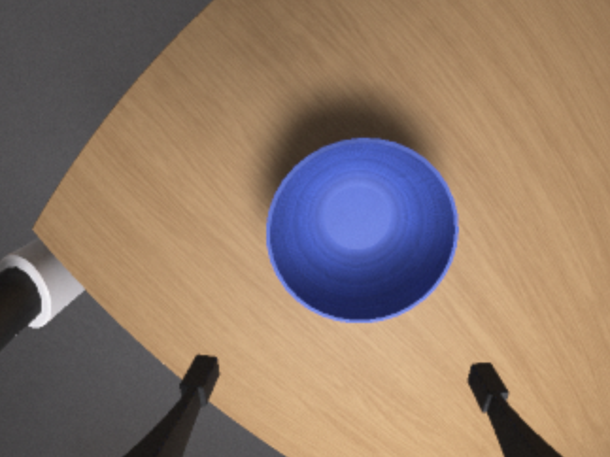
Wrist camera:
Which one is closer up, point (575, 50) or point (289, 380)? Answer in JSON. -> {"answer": "point (575, 50)"}
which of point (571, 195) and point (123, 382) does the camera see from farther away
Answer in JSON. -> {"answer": "point (123, 382)"}
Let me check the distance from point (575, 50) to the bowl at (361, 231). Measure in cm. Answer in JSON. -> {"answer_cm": 27.4}
